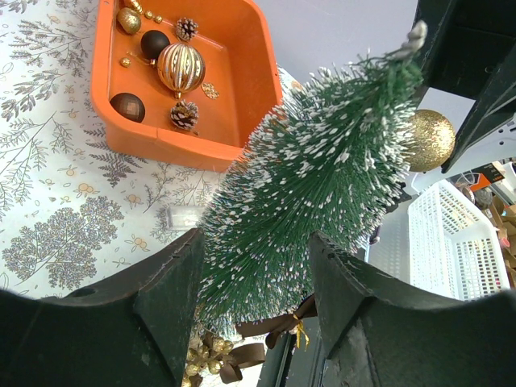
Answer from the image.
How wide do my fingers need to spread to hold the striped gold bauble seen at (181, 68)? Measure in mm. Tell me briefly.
Somewhere near 73 mm.
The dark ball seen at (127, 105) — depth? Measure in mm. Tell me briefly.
The dark ball seen at (127, 105) sits about 421 mm away.
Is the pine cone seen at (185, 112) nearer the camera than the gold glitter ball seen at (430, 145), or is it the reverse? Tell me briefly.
Pretty sure it's the gold glitter ball.
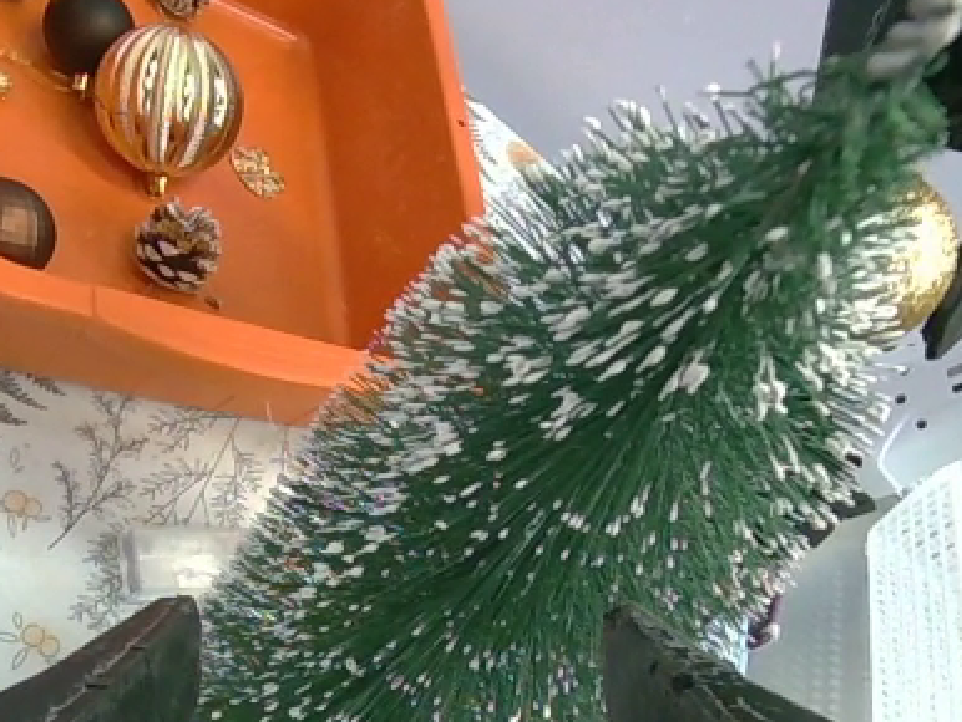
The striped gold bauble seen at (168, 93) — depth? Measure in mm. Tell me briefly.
The striped gold bauble seen at (168, 93) sits about 483 mm away.
